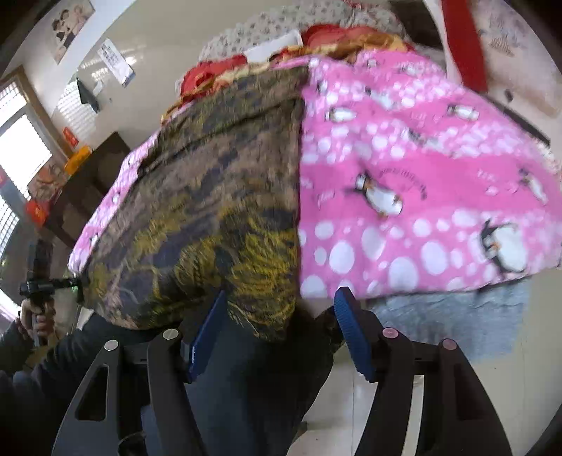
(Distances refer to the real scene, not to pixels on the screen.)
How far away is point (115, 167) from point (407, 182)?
2488 mm

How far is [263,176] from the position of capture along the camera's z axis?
20.4 cm

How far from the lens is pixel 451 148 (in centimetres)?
16.2

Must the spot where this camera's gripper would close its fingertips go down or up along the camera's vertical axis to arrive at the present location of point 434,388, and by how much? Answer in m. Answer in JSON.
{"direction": "down", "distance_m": 0.018}

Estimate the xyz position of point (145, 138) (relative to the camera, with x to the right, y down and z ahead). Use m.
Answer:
(-1.239, -0.879, 1.539)

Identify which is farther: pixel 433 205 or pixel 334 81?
pixel 334 81

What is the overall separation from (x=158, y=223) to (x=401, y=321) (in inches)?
10.28

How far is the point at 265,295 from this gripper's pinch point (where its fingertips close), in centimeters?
2.0

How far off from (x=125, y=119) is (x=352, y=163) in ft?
6.907

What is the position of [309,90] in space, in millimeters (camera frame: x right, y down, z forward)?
(52, -269, 333)

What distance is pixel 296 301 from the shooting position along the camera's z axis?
14.9cm

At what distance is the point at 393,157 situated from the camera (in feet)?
0.587

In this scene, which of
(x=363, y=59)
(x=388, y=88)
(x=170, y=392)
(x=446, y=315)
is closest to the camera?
(x=170, y=392)

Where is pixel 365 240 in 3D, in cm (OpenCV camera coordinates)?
(5.8, 0.4, 14.2)

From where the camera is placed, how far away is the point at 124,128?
4.649ft

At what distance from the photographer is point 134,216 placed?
12.37 inches

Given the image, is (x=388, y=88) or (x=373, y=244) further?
(x=388, y=88)

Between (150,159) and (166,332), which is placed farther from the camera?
(150,159)

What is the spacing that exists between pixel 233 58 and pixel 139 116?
116.0cm

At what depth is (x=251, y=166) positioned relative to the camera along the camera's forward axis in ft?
0.724

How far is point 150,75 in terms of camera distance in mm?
1071

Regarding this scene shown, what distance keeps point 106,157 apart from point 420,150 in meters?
2.255

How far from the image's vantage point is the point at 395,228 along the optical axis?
14.0cm

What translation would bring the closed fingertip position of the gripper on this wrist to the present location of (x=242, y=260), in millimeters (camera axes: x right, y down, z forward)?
(-29, -18, 21)

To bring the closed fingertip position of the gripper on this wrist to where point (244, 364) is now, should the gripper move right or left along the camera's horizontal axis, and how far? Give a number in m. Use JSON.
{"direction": "left", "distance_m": 0.029}

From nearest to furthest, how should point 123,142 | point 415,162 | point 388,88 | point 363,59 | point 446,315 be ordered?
point 446,315 → point 415,162 → point 388,88 → point 363,59 → point 123,142

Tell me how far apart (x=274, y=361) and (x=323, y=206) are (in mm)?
128
